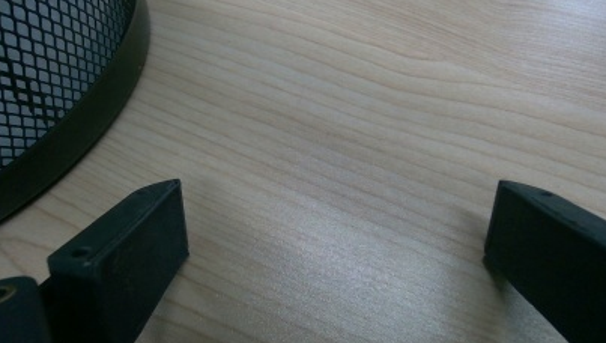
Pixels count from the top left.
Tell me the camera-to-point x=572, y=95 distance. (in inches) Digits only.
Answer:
5.1
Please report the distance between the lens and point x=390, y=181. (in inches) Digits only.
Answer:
4.5
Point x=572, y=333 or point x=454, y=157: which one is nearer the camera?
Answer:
point x=572, y=333
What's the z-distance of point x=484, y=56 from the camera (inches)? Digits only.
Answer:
5.6
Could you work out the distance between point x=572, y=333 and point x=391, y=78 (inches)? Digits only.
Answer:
4.0
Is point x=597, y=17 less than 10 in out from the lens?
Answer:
Yep
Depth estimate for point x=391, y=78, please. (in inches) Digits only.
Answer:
5.4
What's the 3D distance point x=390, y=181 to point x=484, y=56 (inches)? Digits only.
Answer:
3.0
